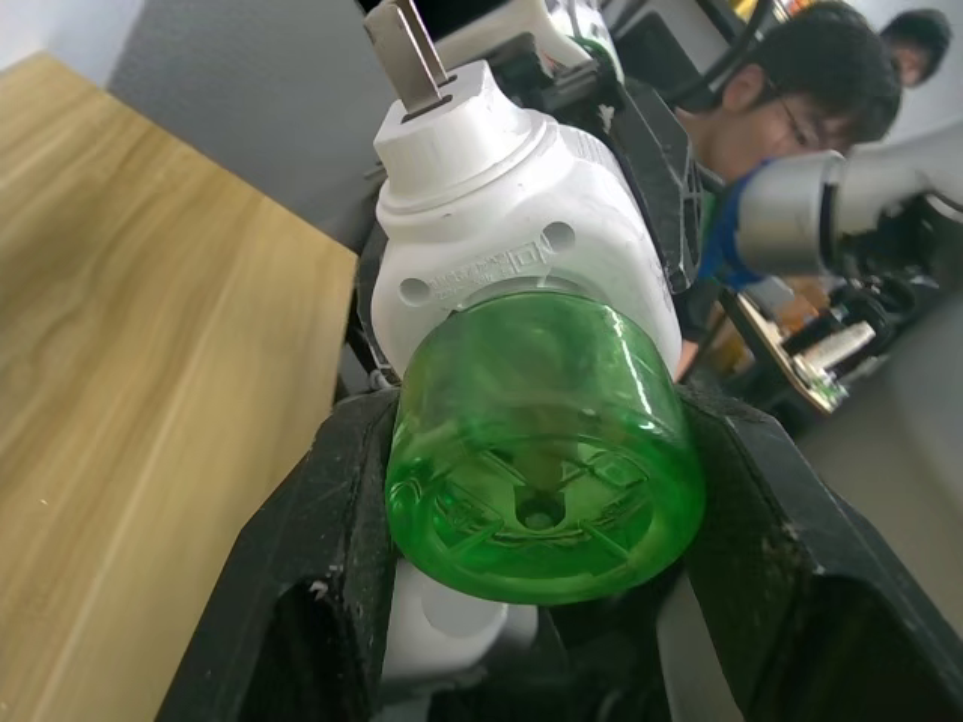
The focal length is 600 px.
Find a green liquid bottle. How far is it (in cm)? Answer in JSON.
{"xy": [543, 450], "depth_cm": 7.1}
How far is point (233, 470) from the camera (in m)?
0.344
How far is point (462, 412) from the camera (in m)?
0.073
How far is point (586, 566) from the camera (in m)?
0.082
